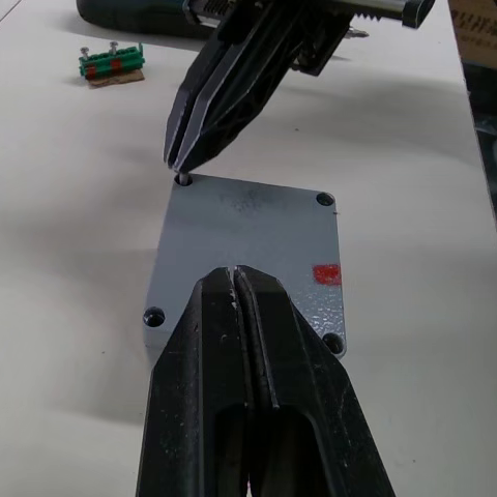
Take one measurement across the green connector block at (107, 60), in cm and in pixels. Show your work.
Actual span ~ 4.8 cm
Endpoints: (78, 66), (142, 53)
Apparent span = sqrt((142 - 78)**2 + (66 - 53)**2) = 65 px
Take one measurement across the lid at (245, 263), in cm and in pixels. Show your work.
Actual span ~ 7.0 cm
Endpoints: (152, 270), (339, 256)
Apparent span = sqrt((339 - 152)**2 + (270 - 256)**2) = 188 px
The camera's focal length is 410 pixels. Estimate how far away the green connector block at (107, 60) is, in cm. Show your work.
Depth = focal length * actual span / apparent span = 410 * 4.8 / 65 = 30.3 cm
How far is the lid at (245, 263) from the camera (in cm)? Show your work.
Depth = focal length * actual span / apparent span = 410 * 7.0 / 188 = 15.3 cm
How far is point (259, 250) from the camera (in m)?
0.15
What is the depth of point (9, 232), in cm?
22.6
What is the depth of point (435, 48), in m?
0.36
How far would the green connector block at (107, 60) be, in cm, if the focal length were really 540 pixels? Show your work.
Depth = focal length * actual span / apparent span = 540 * 4.8 / 65 = 39.9 cm
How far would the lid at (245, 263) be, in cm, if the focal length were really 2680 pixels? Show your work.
Depth = focal length * actual span / apparent span = 2680 * 7.0 / 188 = 99.8 cm
